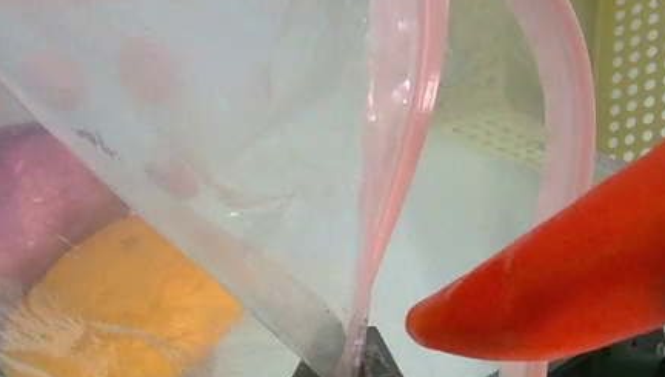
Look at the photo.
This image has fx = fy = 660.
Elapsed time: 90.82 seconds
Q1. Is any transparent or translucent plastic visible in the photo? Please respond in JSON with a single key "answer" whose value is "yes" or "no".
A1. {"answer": "yes"}

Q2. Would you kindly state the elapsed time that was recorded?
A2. The recorded elapsed time is 90.82 seconds.

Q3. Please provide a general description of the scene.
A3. A translucent plastic bag or sheet with a pink edge and faint pink spots occupies much of the view, with a dark, pointed part at the bottom. Purple and orange items under clear plastic lie on the left, while a tapered orange-red object extends in from the right. A pale-yellow perforated plastic basket is visible in the upper right.

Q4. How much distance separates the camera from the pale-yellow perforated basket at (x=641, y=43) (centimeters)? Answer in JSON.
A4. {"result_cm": 56.3}

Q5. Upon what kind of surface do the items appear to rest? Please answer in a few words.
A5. A pale, whitish surface

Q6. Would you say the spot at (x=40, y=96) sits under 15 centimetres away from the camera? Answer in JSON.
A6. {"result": false}

